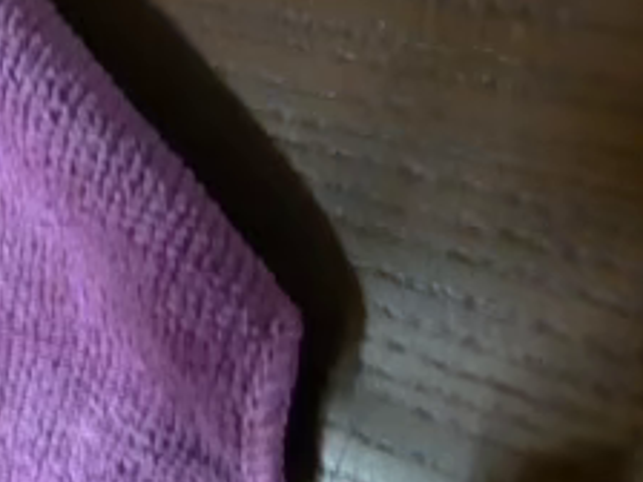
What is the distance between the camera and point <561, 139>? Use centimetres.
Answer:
10.2 centimetres.
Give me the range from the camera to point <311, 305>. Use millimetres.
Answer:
114 millimetres.
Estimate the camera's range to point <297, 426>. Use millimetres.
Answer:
116 millimetres.
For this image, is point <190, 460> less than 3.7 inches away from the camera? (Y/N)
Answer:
N.
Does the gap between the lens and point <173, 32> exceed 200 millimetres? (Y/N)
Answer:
N.
